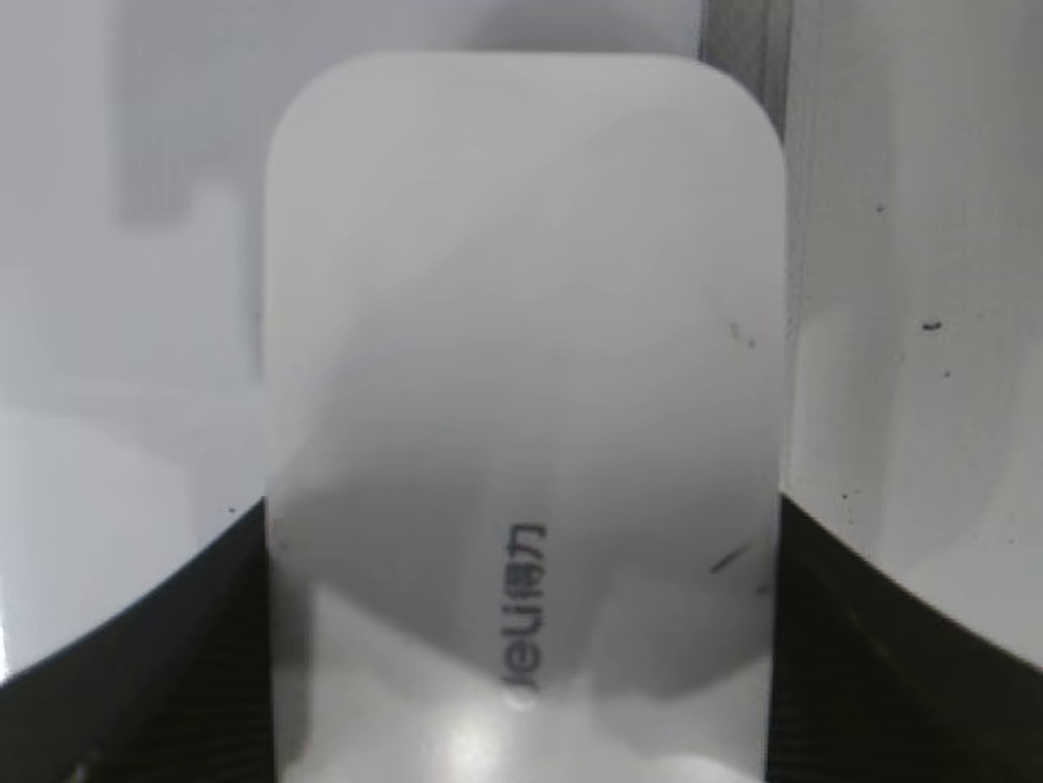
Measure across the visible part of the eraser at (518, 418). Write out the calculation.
Real size ≈ 6.1 cm
Edges: (268, 418), (783, 418)
Apparent size = 783 - 268 = 515 px
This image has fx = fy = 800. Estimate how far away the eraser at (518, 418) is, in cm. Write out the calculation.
Depth = focal length * real size / apparent size = 800 * 6.1 / 515 = 9.5 cm
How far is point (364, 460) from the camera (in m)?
0.095
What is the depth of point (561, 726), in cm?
9.6
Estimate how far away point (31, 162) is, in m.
0.127
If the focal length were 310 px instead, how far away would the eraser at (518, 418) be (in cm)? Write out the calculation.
Depth = focal length * real size / apparent size = 310 * 6.1 / 515 = 3.7 cm
